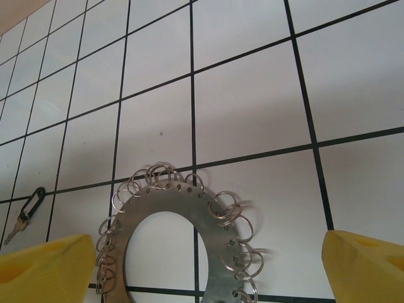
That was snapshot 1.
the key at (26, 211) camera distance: 318mm.
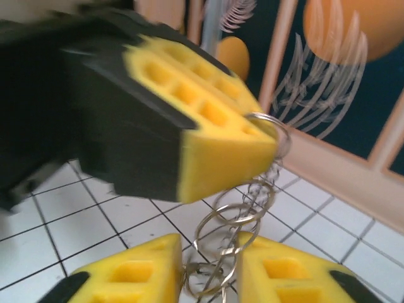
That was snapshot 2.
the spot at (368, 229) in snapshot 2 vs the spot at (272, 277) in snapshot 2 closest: The spot at (272, 277) in snapshot 2.
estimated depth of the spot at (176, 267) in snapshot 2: 84mm.
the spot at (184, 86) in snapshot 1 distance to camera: 255mm.
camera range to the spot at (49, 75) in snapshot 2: 79mm.
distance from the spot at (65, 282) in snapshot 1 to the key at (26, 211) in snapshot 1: 307mm.
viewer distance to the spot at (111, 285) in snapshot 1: 225mm.
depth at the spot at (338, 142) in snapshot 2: 645mm.
